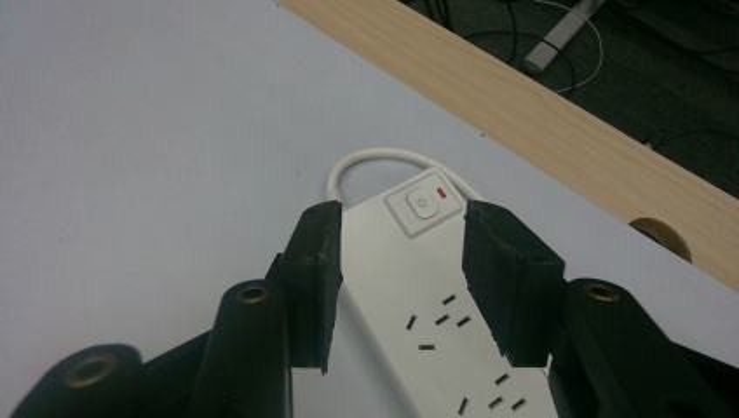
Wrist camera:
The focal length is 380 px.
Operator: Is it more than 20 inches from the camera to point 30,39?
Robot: no
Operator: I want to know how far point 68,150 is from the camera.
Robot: 9.4 inches
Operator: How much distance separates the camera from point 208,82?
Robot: 10.6 inches
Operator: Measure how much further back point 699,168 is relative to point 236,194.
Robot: 33.8 inches
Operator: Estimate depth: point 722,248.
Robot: 10.7 inches
